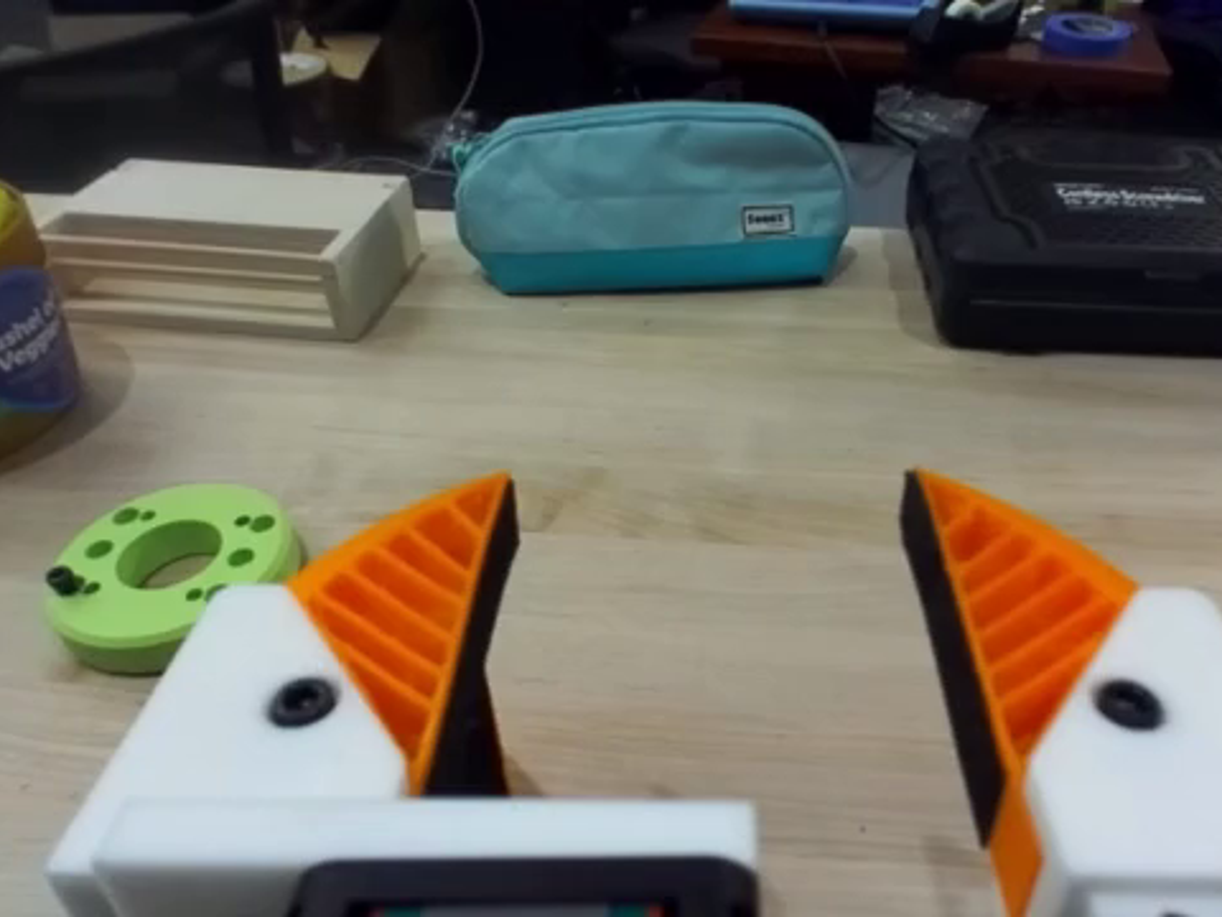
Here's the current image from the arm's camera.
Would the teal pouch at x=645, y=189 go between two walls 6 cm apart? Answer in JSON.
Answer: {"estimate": false}
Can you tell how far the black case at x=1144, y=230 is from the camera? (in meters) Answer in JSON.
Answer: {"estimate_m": 0.506}
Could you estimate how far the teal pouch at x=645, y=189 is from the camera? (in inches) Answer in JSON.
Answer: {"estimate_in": 21.5}
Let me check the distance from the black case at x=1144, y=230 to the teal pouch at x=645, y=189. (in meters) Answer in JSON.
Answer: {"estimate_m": 0.278}
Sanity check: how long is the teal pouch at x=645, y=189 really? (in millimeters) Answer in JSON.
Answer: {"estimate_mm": 239}
